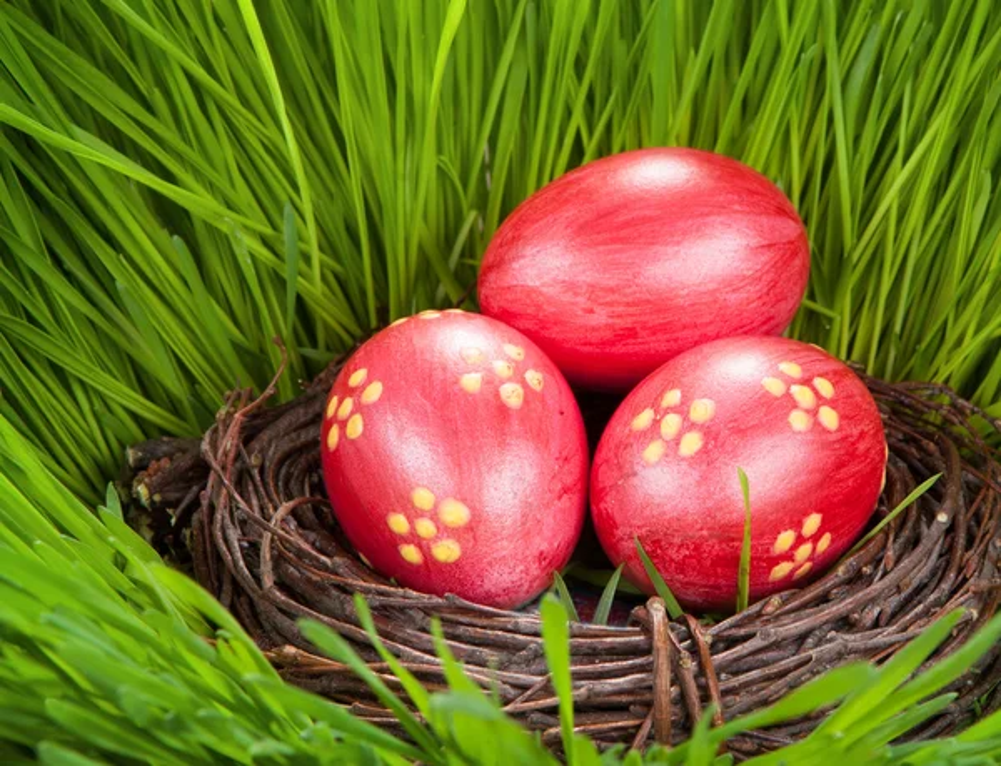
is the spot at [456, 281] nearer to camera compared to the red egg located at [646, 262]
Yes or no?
no
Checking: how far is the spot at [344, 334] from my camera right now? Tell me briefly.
32.9 centimeters, roughly.
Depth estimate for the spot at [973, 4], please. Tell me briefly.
Maybe 30.7 centimeters.
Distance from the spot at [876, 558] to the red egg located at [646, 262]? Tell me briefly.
Around 6.2 centimeters, point to point.
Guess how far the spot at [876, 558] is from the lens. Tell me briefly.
27.8 centimeters or so.
